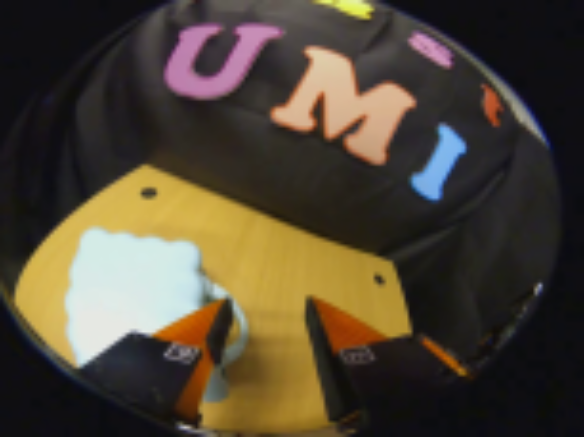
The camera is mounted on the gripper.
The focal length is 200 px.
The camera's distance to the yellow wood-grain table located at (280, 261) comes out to 52.0cm.
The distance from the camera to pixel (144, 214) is 41.9cm.
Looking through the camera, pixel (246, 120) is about 42.0cm away.
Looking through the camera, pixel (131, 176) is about 49.0cm away.
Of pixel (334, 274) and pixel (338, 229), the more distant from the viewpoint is pixel (338, 229).
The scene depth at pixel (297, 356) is 31.9cm.
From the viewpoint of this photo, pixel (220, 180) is 57.2cm away.
